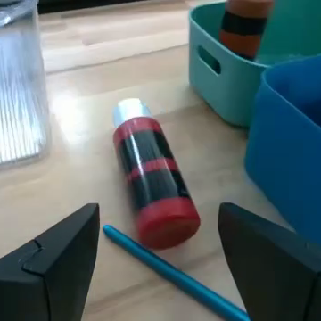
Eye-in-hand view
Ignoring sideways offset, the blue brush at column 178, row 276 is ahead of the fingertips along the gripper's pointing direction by 2 cm.
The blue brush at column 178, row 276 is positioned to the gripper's right.
